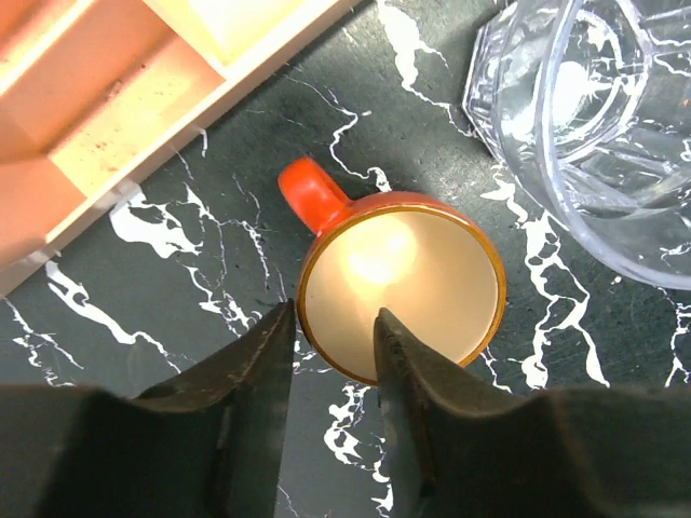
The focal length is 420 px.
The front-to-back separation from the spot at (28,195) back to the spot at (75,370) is 71 mm.
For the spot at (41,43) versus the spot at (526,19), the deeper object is the spot at (526,19).
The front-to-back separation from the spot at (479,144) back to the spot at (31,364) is 44 mm.
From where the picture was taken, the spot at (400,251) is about 149 mm away.
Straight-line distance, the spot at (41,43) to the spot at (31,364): 174 mm.
